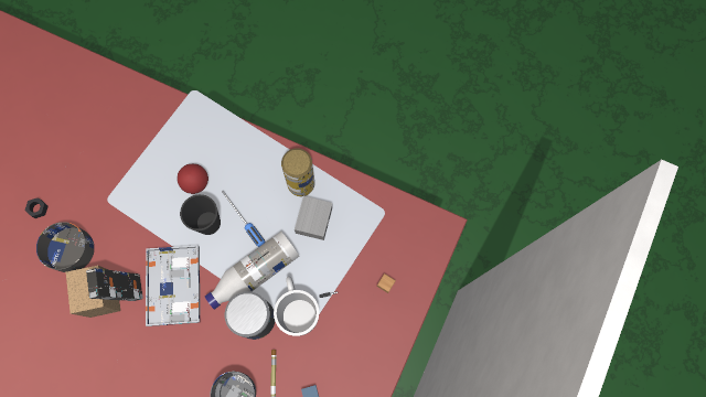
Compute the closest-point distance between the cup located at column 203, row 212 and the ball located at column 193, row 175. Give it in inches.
1.1
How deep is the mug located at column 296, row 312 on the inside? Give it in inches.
3.2
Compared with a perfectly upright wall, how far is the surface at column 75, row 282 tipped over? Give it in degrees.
90
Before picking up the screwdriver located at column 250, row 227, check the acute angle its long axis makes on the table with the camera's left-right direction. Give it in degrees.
53
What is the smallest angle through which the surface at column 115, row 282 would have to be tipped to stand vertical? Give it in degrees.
16
